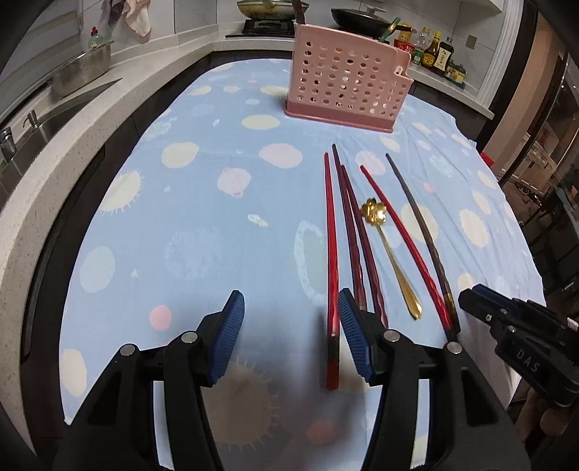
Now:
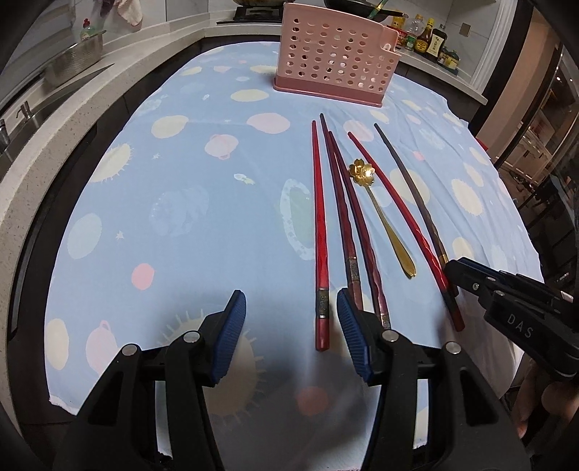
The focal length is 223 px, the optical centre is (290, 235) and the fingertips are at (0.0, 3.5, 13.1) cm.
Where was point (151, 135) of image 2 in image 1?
[161, 163]
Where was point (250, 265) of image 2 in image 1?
[264, 311]
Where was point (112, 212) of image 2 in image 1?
[125, 247]
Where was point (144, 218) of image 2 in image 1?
[158, 257]
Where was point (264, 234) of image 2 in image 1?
[278, 280]
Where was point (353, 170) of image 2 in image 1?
[365, 211]
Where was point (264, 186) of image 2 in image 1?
[278, 229]
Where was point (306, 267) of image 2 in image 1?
[319, 314]
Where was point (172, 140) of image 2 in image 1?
[183, 171]
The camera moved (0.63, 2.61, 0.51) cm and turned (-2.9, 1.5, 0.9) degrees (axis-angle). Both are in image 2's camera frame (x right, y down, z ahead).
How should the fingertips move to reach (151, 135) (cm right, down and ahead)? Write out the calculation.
Match in image 1: (161, 163)
Lens distortion: too large to triangulate
Depth by eye ≈ 20.8 cm
Right of the camera ≈ -16.5 cm
Down from the camera ≈ -11.9 cm
Offset = (right, down, depth) - fingertips = (-16.5, -11.9, 20.8) - (0.0, 3.5, 13.1) = (-16.5, -15.4, 7.7) cm
Between the fingers? no
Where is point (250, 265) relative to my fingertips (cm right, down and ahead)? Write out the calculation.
Match in image 1: (264, 311)
Lens distortion: too large to triangulate
Depth by eye ≈ 14.7 cm
Right of the camera = (x - centre x) * depth / focal length = (250 - 290) * 14.7 / 223 = -2.6 cm
Down from the camera = (y - centre y) * depth / focal length = (265 - 235) * 14.7 / 223 = 2.0 cm
Offset = (right, down, depth) - fingertips = (-2.6, 2.0, 14.7) - (0.0, 3.5, 13.1) = (-2.6, -1.5, 1.6) cm
Between the fingers? no
